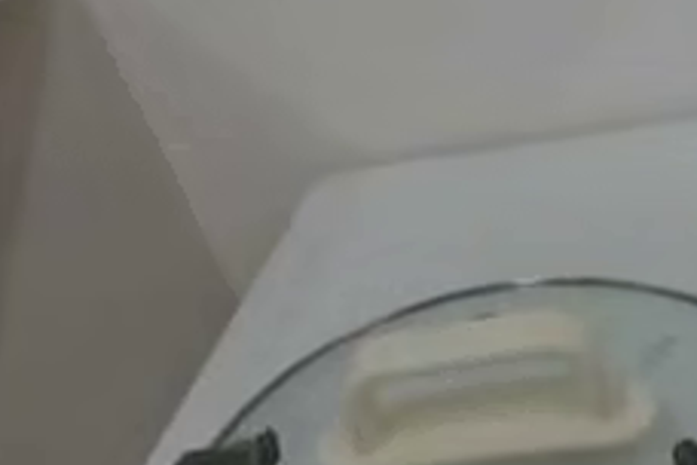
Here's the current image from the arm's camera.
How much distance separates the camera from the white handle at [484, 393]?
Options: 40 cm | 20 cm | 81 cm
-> 40 cm
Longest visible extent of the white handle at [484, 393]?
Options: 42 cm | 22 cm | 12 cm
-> 12 cm
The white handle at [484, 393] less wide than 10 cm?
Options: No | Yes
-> Yes
